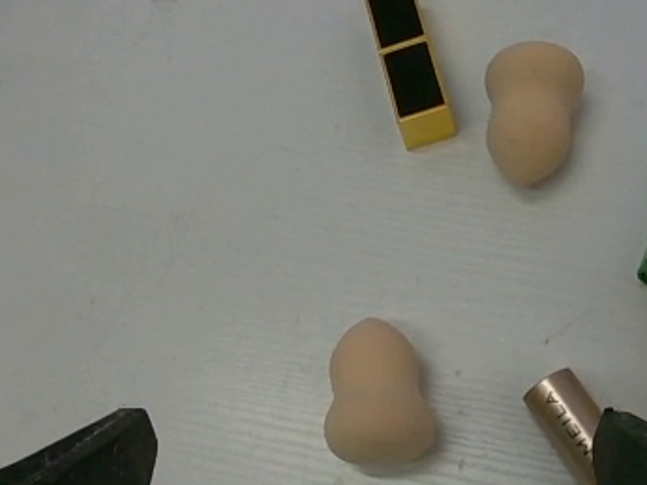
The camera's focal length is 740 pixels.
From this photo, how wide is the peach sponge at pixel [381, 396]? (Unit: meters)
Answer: The peach sponge at pixel [381, 396] measures 0.034 meters across.
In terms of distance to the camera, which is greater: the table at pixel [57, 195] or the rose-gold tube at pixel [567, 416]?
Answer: Of the table at pixel [57, 195] and the rose-gold tube at pixel [567, 416], the one with the larger depth is the table.
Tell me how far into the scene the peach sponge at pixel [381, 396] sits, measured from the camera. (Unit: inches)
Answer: The range from the camera to the peach sponge at pixel [381, 396] is 10.0 inches.
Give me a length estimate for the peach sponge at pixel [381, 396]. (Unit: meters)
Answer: From one end to the other, the peach sponge at pixel [381, 396] is roughly 0.053 meters.
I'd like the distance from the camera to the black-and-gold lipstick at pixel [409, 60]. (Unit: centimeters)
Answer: The black-and-gold lipstick at pixel [409, 60] sits 30.9 centimeters from the camera.
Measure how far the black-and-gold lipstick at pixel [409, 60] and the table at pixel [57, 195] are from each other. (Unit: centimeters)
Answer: The straight-line distance between the black-and-gold lipstick at pixel [409, 60] and the table at pixel [57, 195] is 18.1 centimeters.
